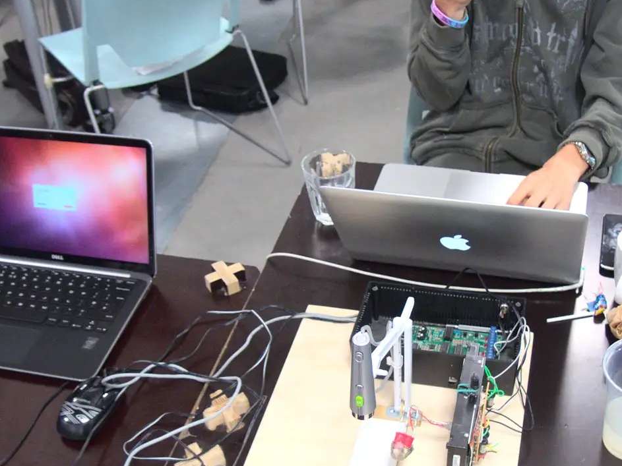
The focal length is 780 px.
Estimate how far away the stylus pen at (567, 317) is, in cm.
111.7
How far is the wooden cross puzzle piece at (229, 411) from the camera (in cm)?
102.1
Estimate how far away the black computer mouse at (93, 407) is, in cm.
102.1
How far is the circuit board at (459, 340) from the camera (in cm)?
105.8
